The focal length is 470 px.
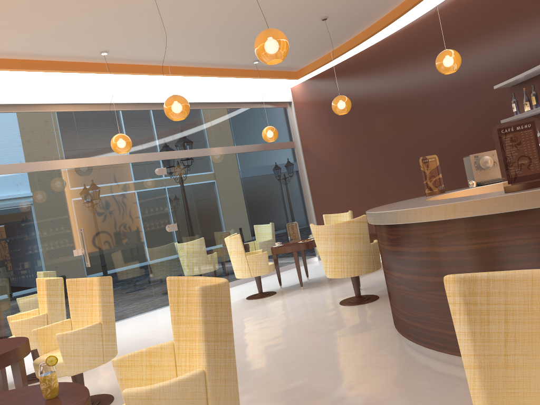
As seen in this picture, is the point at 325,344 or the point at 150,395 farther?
the point at 325,344

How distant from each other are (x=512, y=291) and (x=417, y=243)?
2.10 m

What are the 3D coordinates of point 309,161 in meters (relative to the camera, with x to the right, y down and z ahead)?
(0.85, -0.89, 10.03)

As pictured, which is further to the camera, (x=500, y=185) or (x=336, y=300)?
(x=336, y=300)

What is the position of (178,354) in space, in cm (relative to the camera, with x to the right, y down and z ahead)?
(-49, 81, 250)

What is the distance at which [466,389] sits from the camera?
9.14 ft

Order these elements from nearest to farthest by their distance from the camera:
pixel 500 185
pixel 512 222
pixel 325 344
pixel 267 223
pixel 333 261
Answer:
pixel 512 222 < pixel 325 344 < pixel 500 185 < pixel 333 261 < pixel 267 223

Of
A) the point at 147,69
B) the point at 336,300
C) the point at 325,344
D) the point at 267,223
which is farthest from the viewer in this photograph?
the point at 267,223

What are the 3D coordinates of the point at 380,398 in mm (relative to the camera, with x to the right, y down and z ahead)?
(680, 1210, 2880)

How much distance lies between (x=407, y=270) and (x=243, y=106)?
6.66 metres

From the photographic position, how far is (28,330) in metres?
4.69

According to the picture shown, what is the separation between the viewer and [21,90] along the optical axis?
6877 millimetres

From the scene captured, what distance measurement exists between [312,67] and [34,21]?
5287 millimetres

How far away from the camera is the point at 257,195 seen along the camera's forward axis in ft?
30.7

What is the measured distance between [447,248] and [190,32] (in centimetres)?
515

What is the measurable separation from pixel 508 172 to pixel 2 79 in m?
6.78

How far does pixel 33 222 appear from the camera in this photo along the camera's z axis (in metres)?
6.82

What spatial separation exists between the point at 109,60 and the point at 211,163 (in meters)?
2.56

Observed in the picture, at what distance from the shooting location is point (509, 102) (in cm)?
608

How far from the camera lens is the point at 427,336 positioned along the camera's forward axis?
332 centimetres

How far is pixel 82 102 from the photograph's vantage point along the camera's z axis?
7395mm

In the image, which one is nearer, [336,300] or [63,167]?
[336,300]

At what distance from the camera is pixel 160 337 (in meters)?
5.71
